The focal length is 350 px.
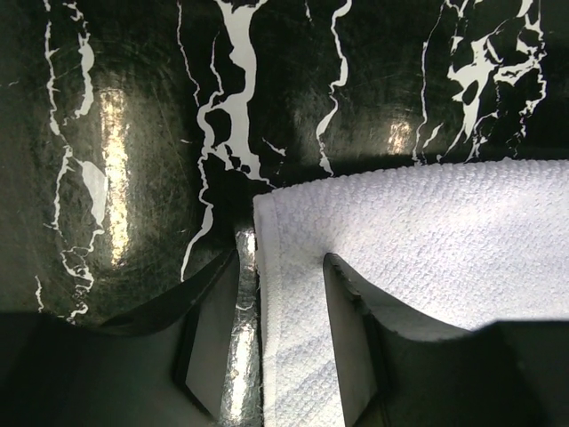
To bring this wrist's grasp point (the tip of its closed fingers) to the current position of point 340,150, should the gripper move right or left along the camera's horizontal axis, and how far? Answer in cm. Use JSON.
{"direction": "right", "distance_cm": 2.5}

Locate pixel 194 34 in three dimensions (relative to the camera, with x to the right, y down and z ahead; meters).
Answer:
(-0.031, -0.062, 0.117)

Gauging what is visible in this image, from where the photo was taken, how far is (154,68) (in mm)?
120

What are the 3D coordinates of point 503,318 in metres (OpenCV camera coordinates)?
(0.127, 0.059, 0.200)

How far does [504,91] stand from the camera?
0.149m

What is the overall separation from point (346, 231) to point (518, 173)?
85 millimetres

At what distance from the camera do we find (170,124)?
12.9 cm

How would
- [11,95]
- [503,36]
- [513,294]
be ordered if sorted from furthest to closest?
[513,294], [503,36], [11,95]

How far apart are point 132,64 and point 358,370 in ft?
0.388

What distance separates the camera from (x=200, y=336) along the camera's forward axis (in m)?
0.085

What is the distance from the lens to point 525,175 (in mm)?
158

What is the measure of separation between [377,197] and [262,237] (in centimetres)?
5.2

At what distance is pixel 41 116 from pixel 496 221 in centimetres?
19.6

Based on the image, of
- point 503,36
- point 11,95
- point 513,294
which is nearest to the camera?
point 11,95

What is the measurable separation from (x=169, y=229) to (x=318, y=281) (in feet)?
0.229

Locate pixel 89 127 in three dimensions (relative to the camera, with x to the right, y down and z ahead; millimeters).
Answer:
(-71, -32, 124)

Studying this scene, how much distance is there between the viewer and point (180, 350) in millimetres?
70

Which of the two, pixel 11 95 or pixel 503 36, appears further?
pixel 503 36

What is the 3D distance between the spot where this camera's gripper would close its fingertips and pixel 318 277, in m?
0.021

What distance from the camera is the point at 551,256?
0.185m

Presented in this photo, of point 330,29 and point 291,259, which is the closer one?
point 330,29

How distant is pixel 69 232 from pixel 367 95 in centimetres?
13.2

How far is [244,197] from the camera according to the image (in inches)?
5.79

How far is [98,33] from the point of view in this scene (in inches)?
4.41

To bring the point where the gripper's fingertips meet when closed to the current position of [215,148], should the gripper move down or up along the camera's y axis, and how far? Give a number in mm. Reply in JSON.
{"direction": "up", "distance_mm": 46}

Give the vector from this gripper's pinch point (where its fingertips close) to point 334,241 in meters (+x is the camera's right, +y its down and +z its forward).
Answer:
(0.023, -0.008, 0.004)

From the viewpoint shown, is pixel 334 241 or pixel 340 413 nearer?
pixel 334 241
